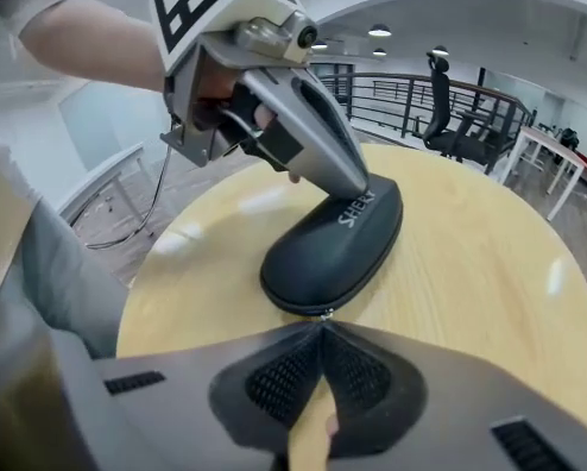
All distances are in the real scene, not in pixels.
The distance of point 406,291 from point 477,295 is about 3 in.
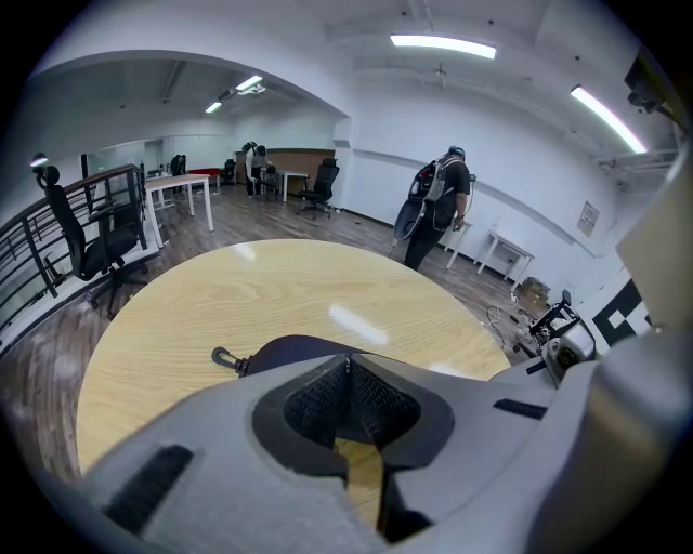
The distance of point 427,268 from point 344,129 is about 132 in.
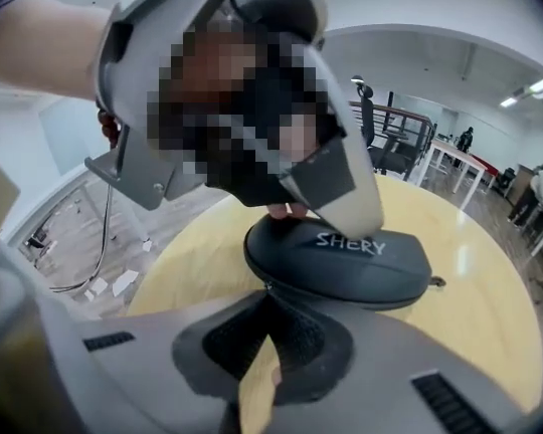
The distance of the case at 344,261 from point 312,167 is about 3 in.
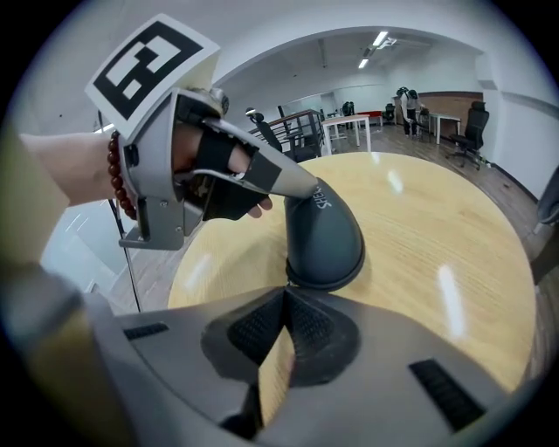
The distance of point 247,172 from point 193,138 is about 2 in.
